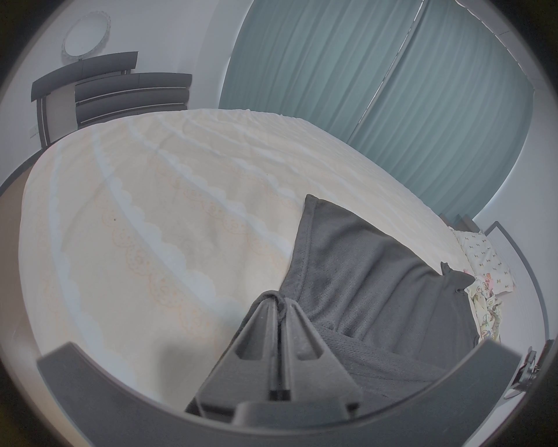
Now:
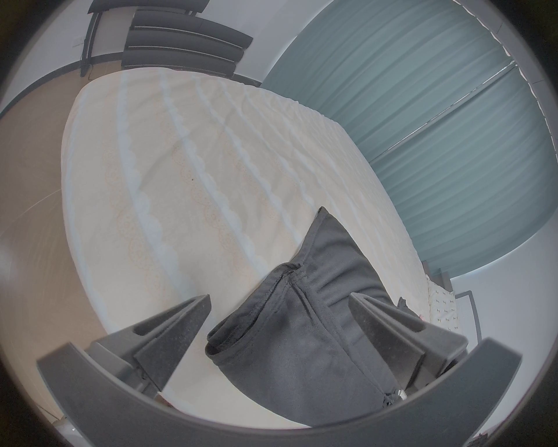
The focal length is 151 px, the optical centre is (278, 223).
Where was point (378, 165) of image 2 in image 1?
[356, 141]
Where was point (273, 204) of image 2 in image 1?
[233, 214]
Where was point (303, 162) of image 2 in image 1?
[268, 156]
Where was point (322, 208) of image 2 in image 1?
[308, 196]
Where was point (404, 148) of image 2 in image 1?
[373, 115]
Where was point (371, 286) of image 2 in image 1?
[410, 267]
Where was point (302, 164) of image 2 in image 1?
[267, 158]
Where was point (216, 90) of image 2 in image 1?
[152, 124]
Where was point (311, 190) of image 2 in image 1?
[287, 181]
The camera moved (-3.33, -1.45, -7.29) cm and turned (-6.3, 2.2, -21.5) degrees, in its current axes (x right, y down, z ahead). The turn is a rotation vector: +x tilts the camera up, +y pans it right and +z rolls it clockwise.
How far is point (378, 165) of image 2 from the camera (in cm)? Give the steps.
In image 1: (356, 141)
Lens distortion: too large to triangulate
Depth by eye ≈ 125.1 cm
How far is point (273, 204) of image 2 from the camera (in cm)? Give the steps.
In image 1: (233, 214)
Lens distortion: small
Corrected for the turn = (233, 214) rotated by (6.3, -2.2, 21.5) degrees = (236, 180)
Shift in x = 236 − 273 = -37 px
Pixels from centre = 236 − 278 = -42 px
Depth = (focal length × move right − pixels from centre × move ahead) / shift = (151 × (-3.33) − (-42) × (-7.29)) / (-37) = (-502.83 − 306.18) / (-37) = -809.01 / (-37) = 21.9 cm
